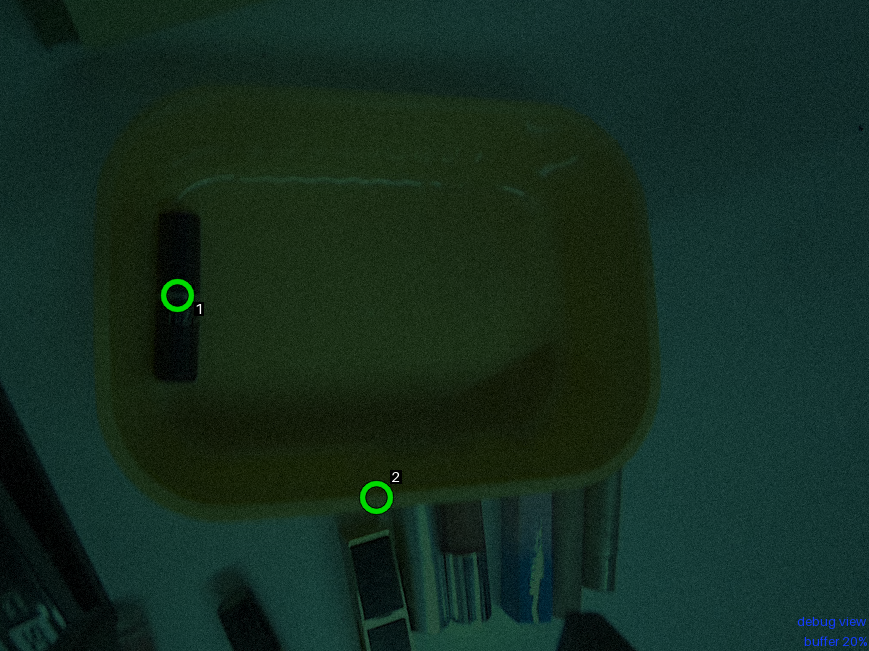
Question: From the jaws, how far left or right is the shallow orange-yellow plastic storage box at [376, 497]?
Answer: right 0.007 m

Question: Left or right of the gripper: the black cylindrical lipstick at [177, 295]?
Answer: left

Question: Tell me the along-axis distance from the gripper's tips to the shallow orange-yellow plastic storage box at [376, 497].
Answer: 0.118 m

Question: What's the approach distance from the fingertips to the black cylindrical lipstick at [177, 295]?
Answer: 0.179 m

